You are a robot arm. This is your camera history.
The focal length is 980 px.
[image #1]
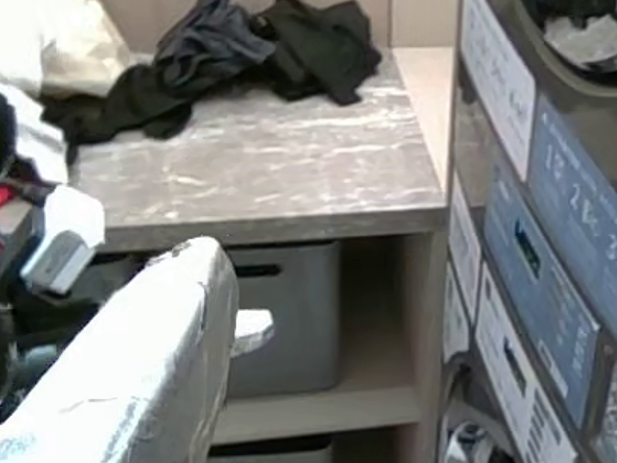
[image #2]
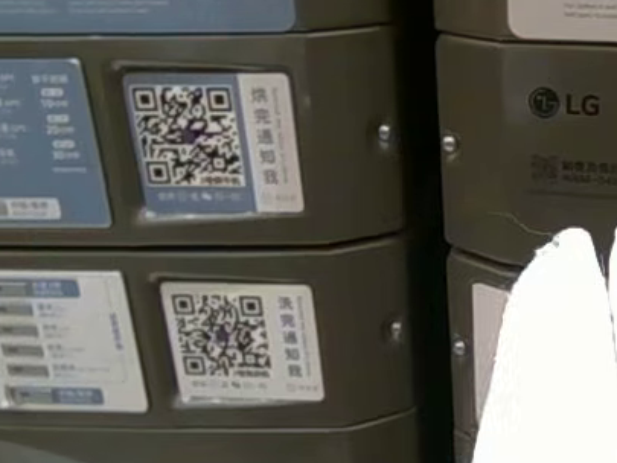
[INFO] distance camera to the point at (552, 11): 0.51 m.
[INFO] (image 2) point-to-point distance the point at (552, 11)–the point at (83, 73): 0.28 m.
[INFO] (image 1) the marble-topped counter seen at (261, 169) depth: 1.35 m.
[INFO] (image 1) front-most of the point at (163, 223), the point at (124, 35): The point at (163, 223).
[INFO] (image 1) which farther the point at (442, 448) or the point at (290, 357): The point at (290, 357).
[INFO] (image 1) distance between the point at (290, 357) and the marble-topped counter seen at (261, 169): 0.31 m.
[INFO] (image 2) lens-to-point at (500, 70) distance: 0.54 m.
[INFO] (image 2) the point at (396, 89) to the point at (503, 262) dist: 0.12 m.
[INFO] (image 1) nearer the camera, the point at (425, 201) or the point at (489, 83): The point at (489, 83).
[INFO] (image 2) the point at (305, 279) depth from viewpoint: 0.65 m.
